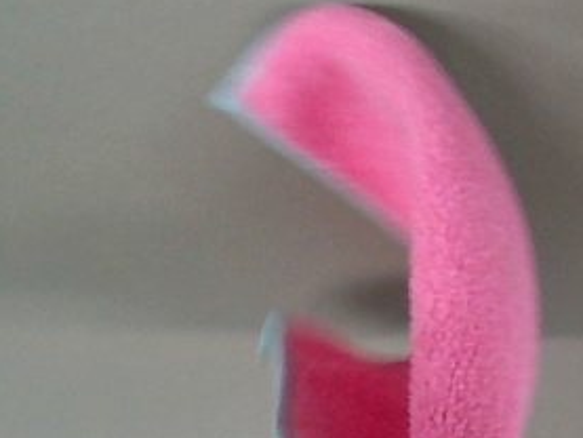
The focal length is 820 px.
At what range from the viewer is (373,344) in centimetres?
39.4

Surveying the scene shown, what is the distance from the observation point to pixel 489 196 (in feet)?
0.617

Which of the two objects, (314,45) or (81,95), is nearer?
(314,45)

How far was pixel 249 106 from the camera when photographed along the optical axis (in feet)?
1.152

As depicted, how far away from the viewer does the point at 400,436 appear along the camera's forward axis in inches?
7.67

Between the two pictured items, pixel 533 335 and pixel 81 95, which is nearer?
pixel 533 335

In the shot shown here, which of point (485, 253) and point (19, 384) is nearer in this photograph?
point (485, 253)

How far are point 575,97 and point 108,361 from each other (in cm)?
26.1

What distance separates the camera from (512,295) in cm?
17.2

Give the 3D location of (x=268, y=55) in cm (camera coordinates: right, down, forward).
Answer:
(-0.8, -6.3, 33.6)

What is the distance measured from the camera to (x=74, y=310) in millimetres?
419

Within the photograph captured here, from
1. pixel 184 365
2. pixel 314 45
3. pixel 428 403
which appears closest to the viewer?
pixel 428 403

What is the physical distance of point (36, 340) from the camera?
1.413 ft

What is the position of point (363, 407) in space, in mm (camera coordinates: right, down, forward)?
(18, 49, 209)

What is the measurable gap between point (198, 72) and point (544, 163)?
148mm

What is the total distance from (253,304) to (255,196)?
0.183 feet

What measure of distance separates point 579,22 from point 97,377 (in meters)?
0.289

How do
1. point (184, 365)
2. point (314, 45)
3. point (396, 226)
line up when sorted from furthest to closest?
1. point (184, 365)
2. point (396, 226)
3. point (314, 45)

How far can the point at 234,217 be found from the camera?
380 millimetres

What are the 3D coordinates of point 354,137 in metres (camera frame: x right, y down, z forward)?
(0.025, -0.031, 0.320)

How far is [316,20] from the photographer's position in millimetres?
324

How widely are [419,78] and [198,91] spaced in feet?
0.420
